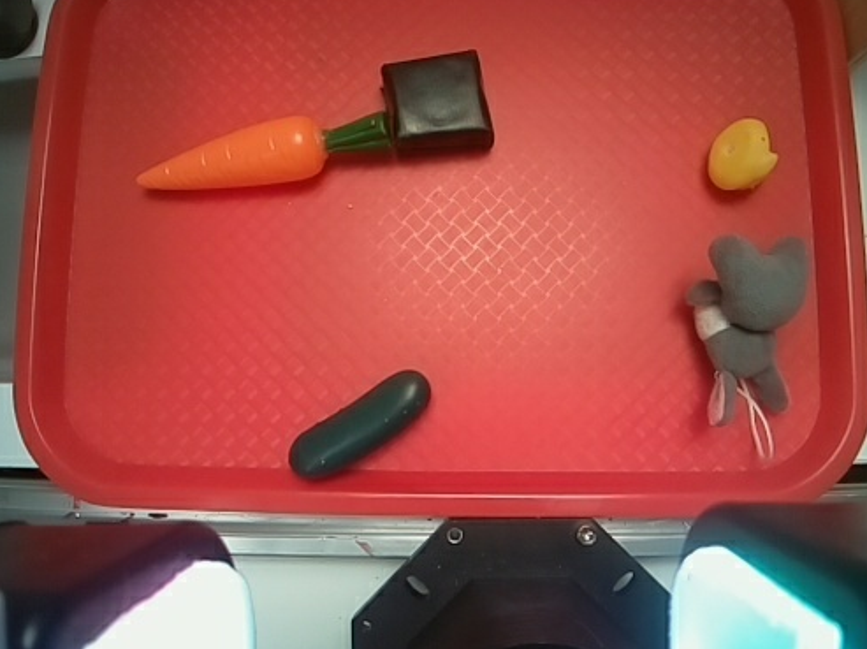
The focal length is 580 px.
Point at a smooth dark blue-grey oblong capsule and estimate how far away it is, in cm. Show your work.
Position in the image: (359, 424)
Opposite edges: (295, 470), (429, 383)
Size in the image = √((429 − 295)² + (470 − 383)²) = 160 px
True size ≈ 7.7 cm
Distance from the camera = focal length × true size ÷ size in the image = 580 × 7.7 ÷ 160 = 27.9 cm
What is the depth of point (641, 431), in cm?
29.0
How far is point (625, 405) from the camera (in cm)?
29.1
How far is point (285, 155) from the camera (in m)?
0.291
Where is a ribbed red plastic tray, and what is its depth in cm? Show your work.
Position in the image: (435, 484)
Opposite edges: (27, 218), (859, 218)
Size in the image = 859 − 27 = 832 px
True size ≈ 42.9 cm
Distance from the camera = focal length × true size ÷ size in the image = 580 × 42.9 ÷ 832 = 29.9 cm
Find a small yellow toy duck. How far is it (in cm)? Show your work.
Position in the image: (741, 155)
Opposite edges: (707, 167), (770, 146)
Size in the image = √((770 − 707)² + (167 − 146)²) = 66 px
True size ≈ 3.0 cm
Distance from the camera = focal length × true size ÷ size in the image = 580 × 3.0 ÷ 66 = 26.4 cm
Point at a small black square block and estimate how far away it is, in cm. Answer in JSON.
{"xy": [437, 102], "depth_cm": 28.8}
